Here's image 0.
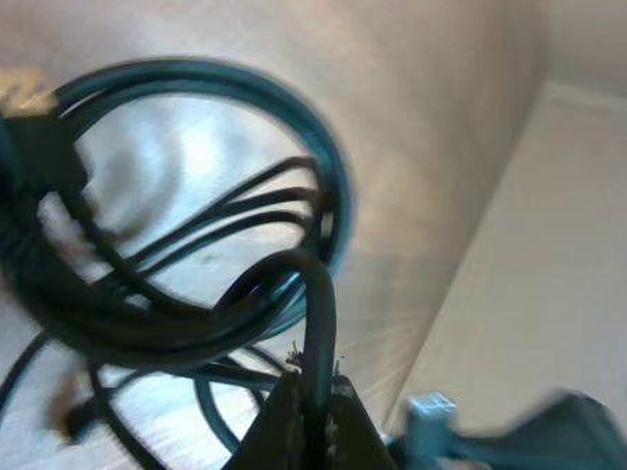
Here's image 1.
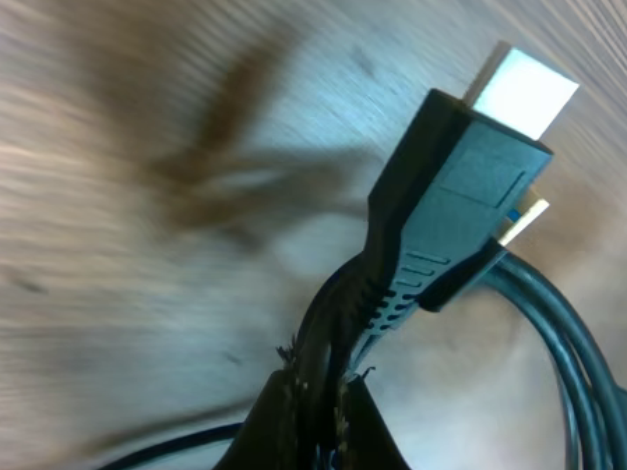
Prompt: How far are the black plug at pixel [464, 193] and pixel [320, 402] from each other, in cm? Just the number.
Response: 4.8

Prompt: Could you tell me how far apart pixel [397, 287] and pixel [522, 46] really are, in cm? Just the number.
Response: 9.7

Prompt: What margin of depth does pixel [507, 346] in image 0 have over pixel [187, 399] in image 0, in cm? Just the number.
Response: 51.8

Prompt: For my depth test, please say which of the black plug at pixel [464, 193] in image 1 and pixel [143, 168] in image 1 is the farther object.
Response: pixel [143, 168] in image 1

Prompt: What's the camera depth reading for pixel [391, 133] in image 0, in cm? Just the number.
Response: 35.6

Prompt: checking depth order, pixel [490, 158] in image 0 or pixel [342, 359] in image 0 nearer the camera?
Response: pixel [342, 359] in image 0

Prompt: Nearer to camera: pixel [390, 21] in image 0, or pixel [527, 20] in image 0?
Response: pixel [390, 21] in image 0

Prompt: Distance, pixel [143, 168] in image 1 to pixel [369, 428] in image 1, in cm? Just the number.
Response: 6.6

